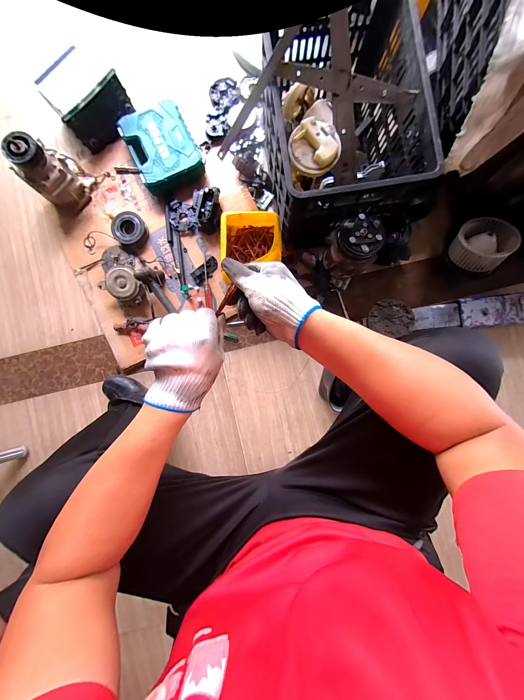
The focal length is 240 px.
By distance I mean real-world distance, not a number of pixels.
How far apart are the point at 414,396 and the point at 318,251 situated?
27.01 inches

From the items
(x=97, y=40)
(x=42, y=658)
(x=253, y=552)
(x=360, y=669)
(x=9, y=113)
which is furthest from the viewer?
(x=9, y=113)

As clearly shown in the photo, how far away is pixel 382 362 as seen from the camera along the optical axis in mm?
262

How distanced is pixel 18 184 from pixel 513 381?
1.875 meters

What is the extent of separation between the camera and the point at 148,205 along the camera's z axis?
82.4 cm

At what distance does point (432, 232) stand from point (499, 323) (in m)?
0.349

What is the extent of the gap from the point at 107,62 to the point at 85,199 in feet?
1.399

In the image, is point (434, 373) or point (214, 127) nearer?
point (434, 373)

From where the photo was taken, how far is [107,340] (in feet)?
2.617

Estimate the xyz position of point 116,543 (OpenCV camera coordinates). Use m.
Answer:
(-0.161, 0.213, 0.266)

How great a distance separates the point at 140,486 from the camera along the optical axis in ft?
0.925

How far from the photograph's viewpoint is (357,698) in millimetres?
148

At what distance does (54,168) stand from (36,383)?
67.7cm

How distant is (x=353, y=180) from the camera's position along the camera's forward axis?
673 millimetres

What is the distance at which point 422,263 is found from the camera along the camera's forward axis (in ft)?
2.670

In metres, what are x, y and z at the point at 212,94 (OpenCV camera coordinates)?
(-0.172, -0.876, 0.831)

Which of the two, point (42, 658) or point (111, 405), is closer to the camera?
point (42, 658)

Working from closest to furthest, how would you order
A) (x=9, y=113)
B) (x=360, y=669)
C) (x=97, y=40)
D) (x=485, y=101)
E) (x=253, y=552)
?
(x=360, y=669)
(x=253, y=552)
(x=485, y=101)
(x=97, y=40)
(x=9, y=113)

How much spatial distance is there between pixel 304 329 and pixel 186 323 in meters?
0.150

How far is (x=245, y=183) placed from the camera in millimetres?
805

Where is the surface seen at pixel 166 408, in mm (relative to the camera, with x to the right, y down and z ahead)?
(-115, 70, 293)

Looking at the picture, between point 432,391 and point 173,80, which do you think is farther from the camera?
point 173,80

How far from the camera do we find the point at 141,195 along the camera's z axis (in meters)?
0.827
